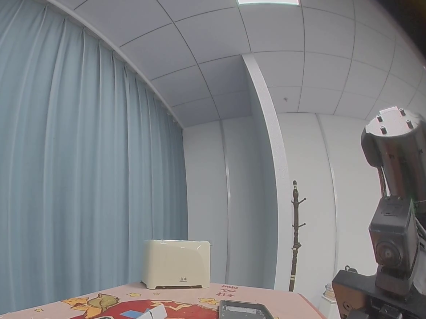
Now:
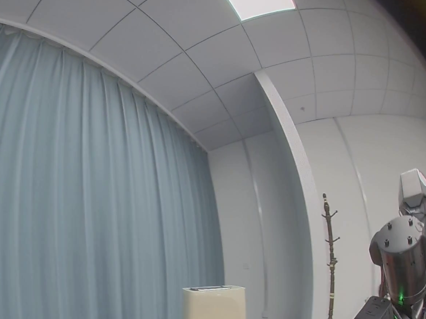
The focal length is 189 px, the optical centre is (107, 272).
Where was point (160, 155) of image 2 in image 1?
[133, 120]
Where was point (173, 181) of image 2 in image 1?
[143, 148]
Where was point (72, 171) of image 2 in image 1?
[36, 119]
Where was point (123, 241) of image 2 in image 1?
[85, 200]
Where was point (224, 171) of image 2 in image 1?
[197, 149]
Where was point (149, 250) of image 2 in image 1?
[112, 212]
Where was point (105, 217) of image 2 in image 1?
[67, 171]
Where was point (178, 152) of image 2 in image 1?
[152, 122]
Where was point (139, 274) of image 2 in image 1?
[100, 236]
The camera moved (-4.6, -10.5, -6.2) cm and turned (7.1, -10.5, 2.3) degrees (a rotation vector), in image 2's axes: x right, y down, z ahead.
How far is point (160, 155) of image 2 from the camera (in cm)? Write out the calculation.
Same point in image 1: (133, 120)
Lens distortion: too large to triangulate
Depth by eye: about 161.8 cm
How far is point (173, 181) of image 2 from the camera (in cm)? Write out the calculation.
Same point in image 1: (143, 148)
Lens distortion: too large to triangulate
Depth by eye: about 172.0 cm
